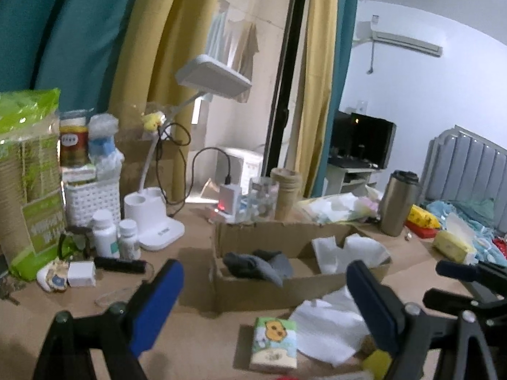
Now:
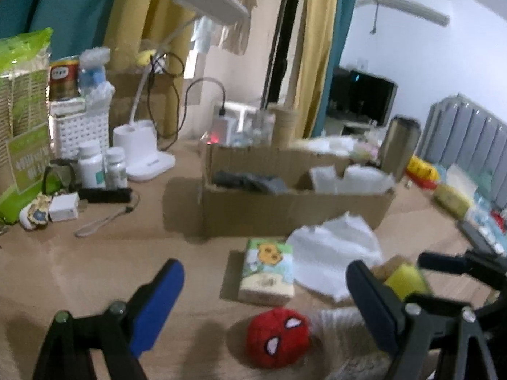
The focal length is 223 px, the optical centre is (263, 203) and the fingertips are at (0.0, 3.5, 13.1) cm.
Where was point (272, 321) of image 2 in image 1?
out of view
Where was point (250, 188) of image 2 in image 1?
[258, 277]
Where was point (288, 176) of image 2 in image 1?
[292, 247]
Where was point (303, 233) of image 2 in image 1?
[305, 308]
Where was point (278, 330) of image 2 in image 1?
out of view
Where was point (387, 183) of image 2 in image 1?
[383, 255]
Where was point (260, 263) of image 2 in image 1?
[267, 340]
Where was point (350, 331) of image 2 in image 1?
out of view
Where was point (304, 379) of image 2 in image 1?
out of view
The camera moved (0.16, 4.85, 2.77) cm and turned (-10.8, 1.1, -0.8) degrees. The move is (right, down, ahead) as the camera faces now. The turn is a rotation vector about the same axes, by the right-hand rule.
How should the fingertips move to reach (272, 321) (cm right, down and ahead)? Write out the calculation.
Same point in image 1: out of view, so can't triangulate
Depth ≈ 14.8 cm
Right of the camera ≈ 0.6 cm
Down from the camera ≈ 8.7 cm
Offset = (right, down, depth) - fingertips = (0.6, 8.7, 14.8) - (0.0, 3.5, 13.1) = (0.6, 5.2, 1.7) cm
If I closed now, would that point be between the fingertips? no
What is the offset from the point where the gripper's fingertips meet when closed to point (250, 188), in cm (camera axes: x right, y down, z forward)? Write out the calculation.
Same point in image 1: (258, 277)
Lens distortion: small
With the camera's turn undone = (258, 277) rotated by (10.8, -1.1, 0.8) degrees = (253, 233)
Disparity in y = 233 - 188 = 45 px
Pixels from centre = 233 - 203 = 30 px
Depth = (focal length * move down - pixels from centre * move ahead) / disparity = (223 * 4.85 - 30 * 2.77) / 45 = (1081.55 - 83.1) / 45 = 998.45 / 45 = 22.2 cm
Right of the camera = (x - centre x) * depth / focal length = (250 - 263) * 22.2 / 223 = -1.3 cm
Down from the camera = (y - centre y) * depth / focal length = (188 - 203) * 22.2 / 223 = -1.5 cm
Offset = (right, down, depth) - fingertips = (-1.3, -1.5, 22.2) - (0.0, 3.5, 13.1) = (-1.3, -5.0, 9.1) cm
If I closed now, would that point be between the fingertips? no
